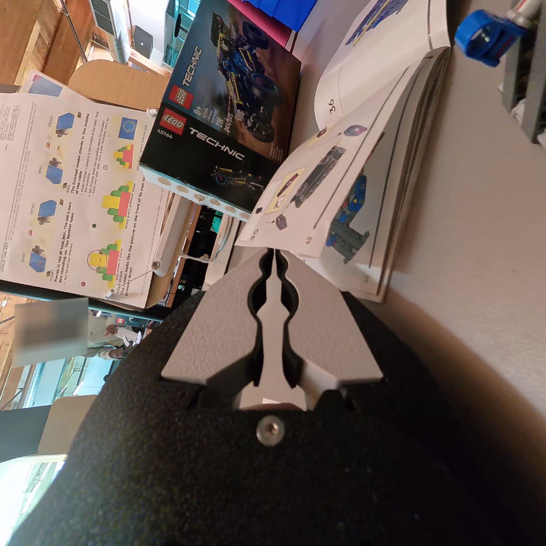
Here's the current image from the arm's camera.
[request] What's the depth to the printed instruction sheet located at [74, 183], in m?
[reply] 0.337 metres from the camera.
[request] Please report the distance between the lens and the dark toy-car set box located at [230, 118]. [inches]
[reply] Approximately 9.9 inches.
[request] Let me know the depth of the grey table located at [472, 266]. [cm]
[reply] Around 8.5 centimetres.
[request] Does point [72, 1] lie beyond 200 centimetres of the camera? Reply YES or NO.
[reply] YES
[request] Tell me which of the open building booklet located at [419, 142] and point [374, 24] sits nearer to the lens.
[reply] The open building booklet located at [419, 142] is nearer.
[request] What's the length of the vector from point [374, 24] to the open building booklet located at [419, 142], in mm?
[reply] About 112 millimetres, straight-line.
